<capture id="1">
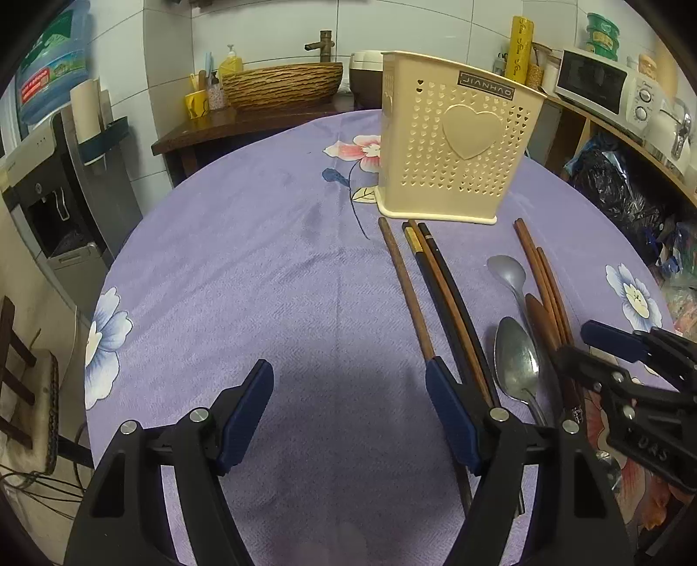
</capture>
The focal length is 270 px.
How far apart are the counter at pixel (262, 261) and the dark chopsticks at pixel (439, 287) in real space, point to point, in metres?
0.136
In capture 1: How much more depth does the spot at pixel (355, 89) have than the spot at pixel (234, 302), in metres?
0.405
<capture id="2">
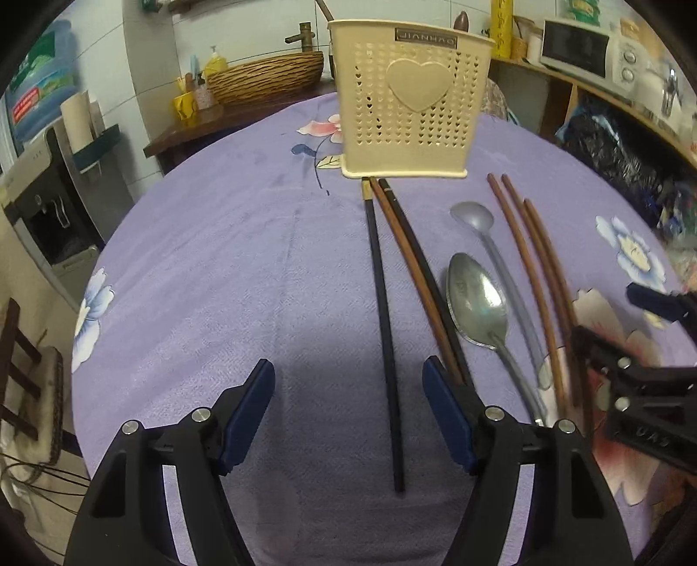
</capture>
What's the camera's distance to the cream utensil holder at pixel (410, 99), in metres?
0.179
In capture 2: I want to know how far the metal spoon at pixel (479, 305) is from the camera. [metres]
0.130
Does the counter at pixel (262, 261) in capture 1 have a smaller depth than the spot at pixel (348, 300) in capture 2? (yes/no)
No.
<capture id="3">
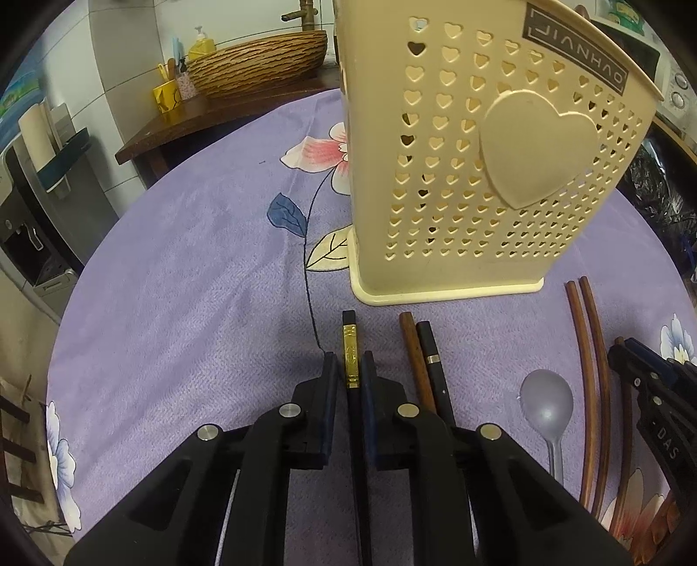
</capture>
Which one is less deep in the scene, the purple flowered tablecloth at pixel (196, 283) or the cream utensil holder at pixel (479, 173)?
cream utensil holder
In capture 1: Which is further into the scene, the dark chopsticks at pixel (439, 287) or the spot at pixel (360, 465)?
dark chopsticks at pixel (439, 287)
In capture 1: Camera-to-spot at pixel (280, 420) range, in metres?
0.127
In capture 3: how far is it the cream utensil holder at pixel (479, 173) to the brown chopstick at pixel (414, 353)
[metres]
0.087
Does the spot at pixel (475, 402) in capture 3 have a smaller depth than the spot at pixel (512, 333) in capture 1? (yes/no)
Yes.
